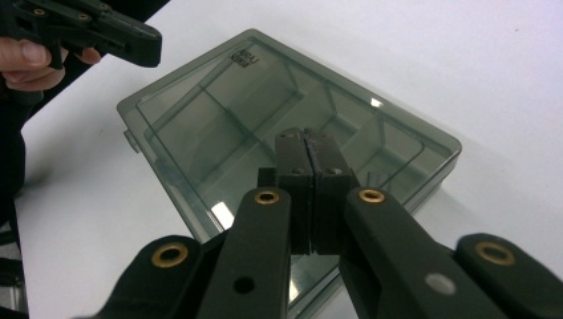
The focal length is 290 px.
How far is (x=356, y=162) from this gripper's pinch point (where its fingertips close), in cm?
9.8

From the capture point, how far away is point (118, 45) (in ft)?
0.660

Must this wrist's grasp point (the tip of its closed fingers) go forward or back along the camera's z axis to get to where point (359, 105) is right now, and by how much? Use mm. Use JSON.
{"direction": "forward", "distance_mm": 82}

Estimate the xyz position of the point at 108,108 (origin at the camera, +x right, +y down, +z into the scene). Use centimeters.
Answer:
(-22.0, -6.5, 36.5)

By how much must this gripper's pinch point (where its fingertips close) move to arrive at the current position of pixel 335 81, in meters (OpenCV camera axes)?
(0.029, -0.061, 0.089)

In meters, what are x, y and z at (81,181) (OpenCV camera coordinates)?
(-0.218, 0.024, 0.313)

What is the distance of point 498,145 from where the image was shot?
18.3 centimetres

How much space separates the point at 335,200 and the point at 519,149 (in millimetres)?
163

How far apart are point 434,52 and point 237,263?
24.5cm

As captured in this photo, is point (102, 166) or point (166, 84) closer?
point (166, 84)

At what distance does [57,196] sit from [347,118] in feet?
1.051

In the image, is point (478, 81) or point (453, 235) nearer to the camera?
point (453, 235)

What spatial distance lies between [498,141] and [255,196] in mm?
182

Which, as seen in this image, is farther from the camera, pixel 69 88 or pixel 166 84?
pixel 69 88

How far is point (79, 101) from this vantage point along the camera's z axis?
1.319ft

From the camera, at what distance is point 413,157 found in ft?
0.645

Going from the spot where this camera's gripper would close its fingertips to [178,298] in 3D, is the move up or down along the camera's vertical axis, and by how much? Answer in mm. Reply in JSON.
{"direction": "down", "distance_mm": 18}

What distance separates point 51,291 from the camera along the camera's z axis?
0.837 feet

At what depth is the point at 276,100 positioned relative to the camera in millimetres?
243

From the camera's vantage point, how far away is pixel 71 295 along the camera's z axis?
0.803ft

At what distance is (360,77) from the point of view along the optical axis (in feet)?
0.809

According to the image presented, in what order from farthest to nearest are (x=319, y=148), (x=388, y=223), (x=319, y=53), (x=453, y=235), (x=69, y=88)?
(x=69, y=88)
(x=319, y=53)
(x=453, y=235)
(x=319, y=148)
(x=388, y=223)

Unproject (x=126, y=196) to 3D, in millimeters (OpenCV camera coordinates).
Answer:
(-149, 36, 278)

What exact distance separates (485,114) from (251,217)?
0.197 metres

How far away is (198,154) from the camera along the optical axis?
229mm

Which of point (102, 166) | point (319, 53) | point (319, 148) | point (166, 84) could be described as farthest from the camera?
point (102, 166)

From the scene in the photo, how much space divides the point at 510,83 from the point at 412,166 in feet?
0.300
